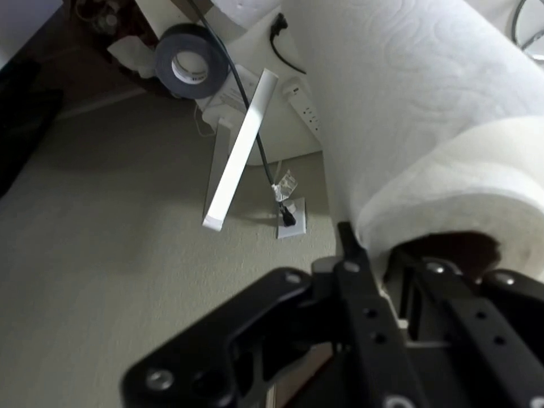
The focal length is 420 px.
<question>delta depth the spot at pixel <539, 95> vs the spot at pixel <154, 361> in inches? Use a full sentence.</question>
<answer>Taking the spot at pixel <154, 361> as the reference, the spot at pixel <539, 95> is farther away by 1.1 inches.</answer>
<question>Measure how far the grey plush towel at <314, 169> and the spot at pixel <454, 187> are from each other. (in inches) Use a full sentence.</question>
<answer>I can't tell, because I don't see any grey plush towel.</answer>
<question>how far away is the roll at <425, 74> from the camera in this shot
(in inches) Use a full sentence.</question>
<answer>The estimated depth of the roll at <425, 74> from the camera is 5.2 inches.</answer>
